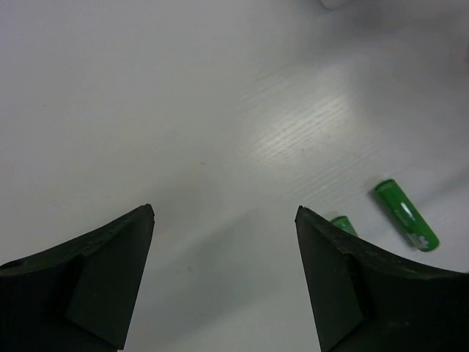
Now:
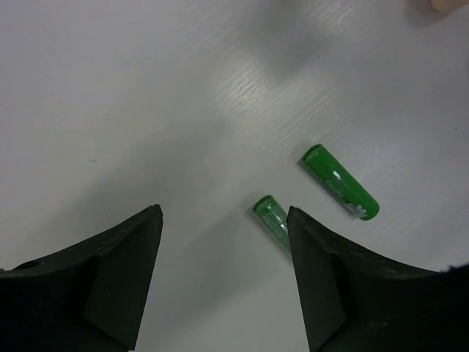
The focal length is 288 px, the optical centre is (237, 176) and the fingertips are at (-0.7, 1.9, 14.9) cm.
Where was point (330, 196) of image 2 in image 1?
[393, 225]
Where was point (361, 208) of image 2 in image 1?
[424, 239]
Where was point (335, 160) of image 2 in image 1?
[404, 195]
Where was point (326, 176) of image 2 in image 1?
[395, 206]
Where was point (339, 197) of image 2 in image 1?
[403, 227]
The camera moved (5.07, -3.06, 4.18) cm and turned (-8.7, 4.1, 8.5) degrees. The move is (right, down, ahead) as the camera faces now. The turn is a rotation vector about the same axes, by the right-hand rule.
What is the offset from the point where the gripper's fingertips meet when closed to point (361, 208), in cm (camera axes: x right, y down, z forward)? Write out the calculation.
Same point in image 1: (424, 239)
Lens distortion: small
Without the rotation = (424, 239) rotated by (8.7, -4.1, -8.5) degrees = (397, 168)
Parallax in y = 168 - 208 = -40 px
Pixels from centre = 168 - 176 = -8 px
Depth = (focal length * move down - pixels from centre * move ahead) / parallax = (288 * (-3.06) - (-8) * 4.18) / (-40) = (-881.28 - (-33.44)) / (-40) = -847.84 / (-40) = 21.2 cm
Right of the camera = (x - centre x) * depth / focal length = (361 - 237) * 21.2 / 288 = 9.1 cm
Down from the camera = (y - centre y) * depth / focal length = (208 - 176) * 21.2 / 288 = 2.4 cm
From the fingertips = (right, down, depth) - fingertips = (9.1, 2.4, 21.2) - (-0.7, 1.9, 14.9) = (9.8, 0.5, 6.3) cm
Between the fingers? no
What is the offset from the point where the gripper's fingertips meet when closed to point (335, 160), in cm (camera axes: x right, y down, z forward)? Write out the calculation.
Same point in image 1: (404, 195)
Lens distortion: small
Without the rotation = (404, 195) rotated by (8.7, -4.1, -8.5) degrees = (376, 129)
Parallax in x = 376 - 335 = 41 px
Pixels from centre = 376 - 237 = 139 px
Depth = (focal length * move right - pixels from centre * move ahead) / parallax = (288 * 5.07 - 139 * 4.18) / 41 = (1460.16 - 581.02) / 41 = 879.14 / 41 = 21.4 cm
Right of the camera = (x - centre x) * depth / focal length = (335 - 237) * 21.4 / 288 = 7.3 cm
Down from the camera = (y - centre y) * depth / focal length = (160 - 176) * 21.4 / 288 = -1.2 cm
From the fingertips = (right, down, depth) - fingertips = (7.3, -1.2, 21.4) - (-0.7, 1.9, 14.9) = (8.0, -3.1, 6.5) cm
Between the fingers? no
